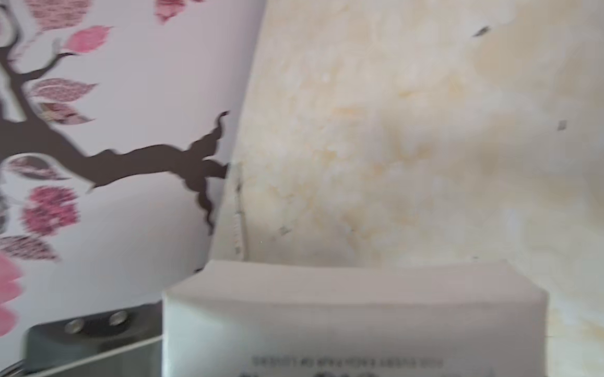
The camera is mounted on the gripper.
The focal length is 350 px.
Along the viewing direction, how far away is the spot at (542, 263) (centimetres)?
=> I'd say 19.3 centimetres.
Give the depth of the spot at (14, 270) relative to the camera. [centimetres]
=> It's roughly 68.3 centimetres from the lens.
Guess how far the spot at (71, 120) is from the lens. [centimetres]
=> Its depth is about 66.6 centimetres.
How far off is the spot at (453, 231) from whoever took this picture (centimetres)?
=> It's about 25.1 centimetres away.
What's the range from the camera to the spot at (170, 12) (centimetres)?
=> It's about 69.0 centimetres away.
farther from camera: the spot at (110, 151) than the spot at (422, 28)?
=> Yep.
